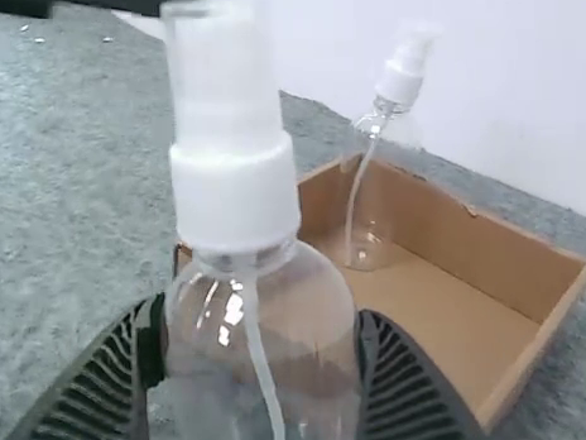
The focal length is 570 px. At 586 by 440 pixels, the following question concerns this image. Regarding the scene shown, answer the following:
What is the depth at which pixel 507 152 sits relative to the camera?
1.672 ft

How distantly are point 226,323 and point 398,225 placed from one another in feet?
0.944

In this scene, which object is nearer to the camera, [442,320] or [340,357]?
[340,357]

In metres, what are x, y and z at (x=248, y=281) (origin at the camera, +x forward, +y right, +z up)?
(0.109, -0.009, -0.012)

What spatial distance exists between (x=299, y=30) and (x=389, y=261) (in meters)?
0.298

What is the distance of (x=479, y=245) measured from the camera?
35.1 cm

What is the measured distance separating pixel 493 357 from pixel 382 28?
0.323 m

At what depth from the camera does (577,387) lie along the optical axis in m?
0.318

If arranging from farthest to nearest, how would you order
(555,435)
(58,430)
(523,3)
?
(523,3) > (555,435) > (58,430)

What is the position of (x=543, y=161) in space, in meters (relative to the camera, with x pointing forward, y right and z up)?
(0.496, 0.217, 0.051)

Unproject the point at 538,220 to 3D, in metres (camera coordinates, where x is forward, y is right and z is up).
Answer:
(0.447, 0.191, 0.000)

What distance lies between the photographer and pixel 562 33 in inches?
17.38

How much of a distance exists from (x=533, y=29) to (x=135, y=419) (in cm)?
45.5

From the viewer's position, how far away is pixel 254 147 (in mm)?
98

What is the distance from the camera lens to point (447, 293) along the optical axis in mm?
364

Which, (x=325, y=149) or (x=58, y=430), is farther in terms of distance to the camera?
(x=325, y=149)

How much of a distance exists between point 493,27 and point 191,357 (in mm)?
441

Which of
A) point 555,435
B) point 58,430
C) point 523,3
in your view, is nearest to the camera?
point 58,430

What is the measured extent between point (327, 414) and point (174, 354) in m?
0.034

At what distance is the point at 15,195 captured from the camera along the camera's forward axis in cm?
38.3

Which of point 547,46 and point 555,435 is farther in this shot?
point 547,46

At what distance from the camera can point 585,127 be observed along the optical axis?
464mm

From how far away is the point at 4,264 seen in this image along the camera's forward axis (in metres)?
0.332
